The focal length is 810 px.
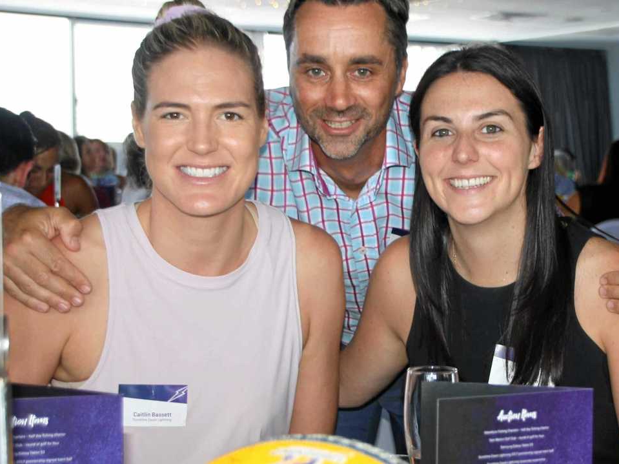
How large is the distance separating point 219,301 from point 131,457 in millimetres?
346

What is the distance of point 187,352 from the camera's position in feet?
5.22

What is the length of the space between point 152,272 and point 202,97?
1.20 feet

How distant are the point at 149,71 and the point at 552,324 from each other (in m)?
0.95

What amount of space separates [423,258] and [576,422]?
88cm

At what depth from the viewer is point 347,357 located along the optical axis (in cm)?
197

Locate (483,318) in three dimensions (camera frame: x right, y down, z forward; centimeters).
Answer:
(38, 19, 174)

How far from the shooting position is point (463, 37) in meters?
14.9

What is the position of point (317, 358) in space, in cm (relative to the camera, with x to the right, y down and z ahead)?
(2, 27, 176)

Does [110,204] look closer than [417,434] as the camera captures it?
No

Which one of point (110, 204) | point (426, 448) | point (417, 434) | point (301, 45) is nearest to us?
point (426, 448)

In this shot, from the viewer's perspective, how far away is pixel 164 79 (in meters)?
1.57

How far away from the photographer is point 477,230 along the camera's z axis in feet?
5.78

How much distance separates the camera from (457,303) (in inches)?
70.4

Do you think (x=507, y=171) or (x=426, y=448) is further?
(x=507, y=171)

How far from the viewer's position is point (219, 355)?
1603 millimetres

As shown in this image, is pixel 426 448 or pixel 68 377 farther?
pixel 68 377

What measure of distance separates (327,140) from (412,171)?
0.29 m

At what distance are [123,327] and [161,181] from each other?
0.96ft

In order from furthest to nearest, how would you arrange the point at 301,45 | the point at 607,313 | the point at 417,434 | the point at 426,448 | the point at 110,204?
the point at 110,204
the point at 301,45
the point at 607,313
the point at 417,434
the point at 426,448

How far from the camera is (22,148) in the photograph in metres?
3.60

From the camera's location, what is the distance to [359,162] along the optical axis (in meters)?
2.38

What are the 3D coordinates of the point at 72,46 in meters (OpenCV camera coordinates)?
(-3.60, -2.83, 12.48)
